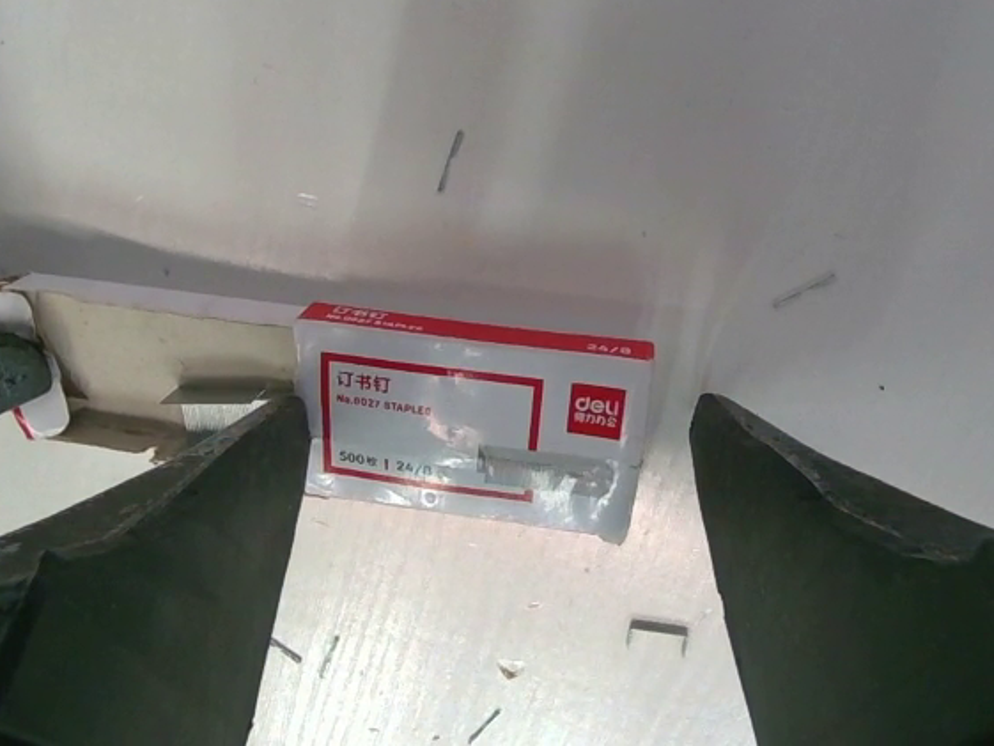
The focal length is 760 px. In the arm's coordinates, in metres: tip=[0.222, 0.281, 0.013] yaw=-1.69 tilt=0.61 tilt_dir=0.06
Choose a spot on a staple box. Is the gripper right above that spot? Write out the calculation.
Staple box: pixel (468, 399)
Going straight down, the gripper lands at: (498, 408)
Error right in the picture ≈ -0.005 m
Error up in the picture ≈ 0.005 m
Picture right, in the arm's axes = (cos(yaw), sin(yaw)) = (cos(-1.69), sin(-1.69)) = (-0.119, -0.993)
Picture up, in the arm's axes = (-sin(yaw), cos(yaw)) = (0.993, -0.119)
Move = error right × picture right + error up × picture up = -0.005 × (-0.119, -0.993) + 0.005 × (0.993, -0.119) = (0.006, 0.004) m
Target = tip + move = (0.222, 0.281) + (0.006, 0.004) = (0.228, 0.285) m
Distance to move = √(0.006² + 0.004²) = 0.007 m
Lined up (within 0.02 m)? 0.007 < 0.02, so yes
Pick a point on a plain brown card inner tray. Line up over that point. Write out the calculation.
Plain brown card inner tray: pixel (133, 346)
Going straight down, the gripper lands at: (498, 408)
Error right in the picture ≈ -0.078 m
Error up in the picture ≈ 0.008 m
Picture right, in the arm's axes = (cos(yaw), sin(yaw)) = (cos(-1.69), sin(-1.69)) = (-0.119, -0.993)
Picture up, in the arm's axes = (-sin(yaw), cos(yaw)) = (0.993, -0.119)
Move = error right × picture right + error up × picture up = -0.078 × (-0.119, -0.993) + 0.008 × (0.993, -0.119) = (0.017, 0.077) m
Target = tip + move = (0.222, 0.281) + (0.017, 0.077) = (0.239, 0.358) m
Distance to move = √(0.017² + 0.077²) = 0.079 m
Lined up before the move (within 0.02 m)? 0.079 ≥ 0.02, so no
